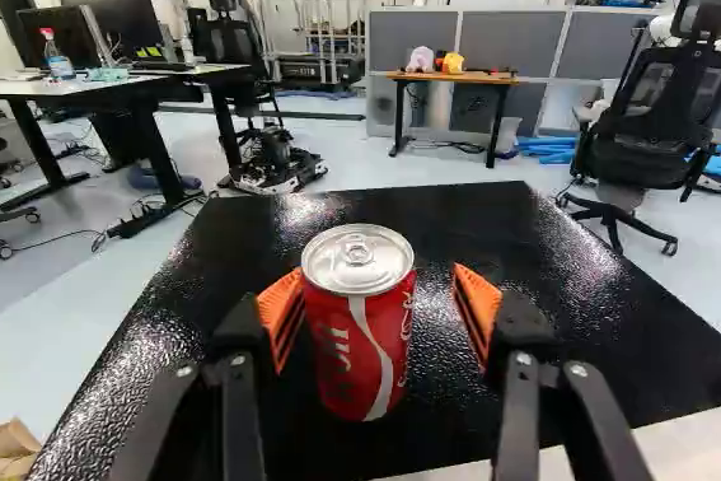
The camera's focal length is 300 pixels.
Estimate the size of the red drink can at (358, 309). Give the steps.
Real size ≈ 11.4 cm
Endpoints: (358, 224), (358, 420)
Size in the image = 420 - 224 = 196 px
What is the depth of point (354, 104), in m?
4.585
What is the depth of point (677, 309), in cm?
25.4
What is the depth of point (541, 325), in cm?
12.9
